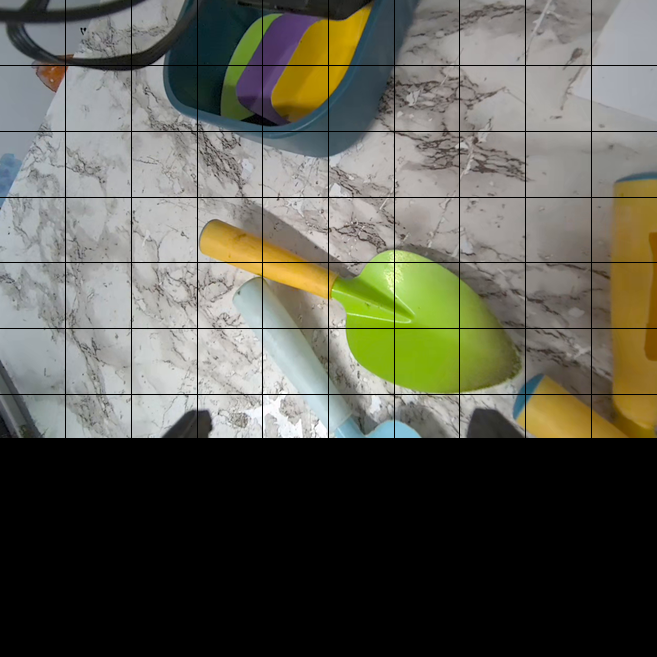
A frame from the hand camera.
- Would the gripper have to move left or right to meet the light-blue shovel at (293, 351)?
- Left.
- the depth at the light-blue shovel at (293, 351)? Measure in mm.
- 220mm.
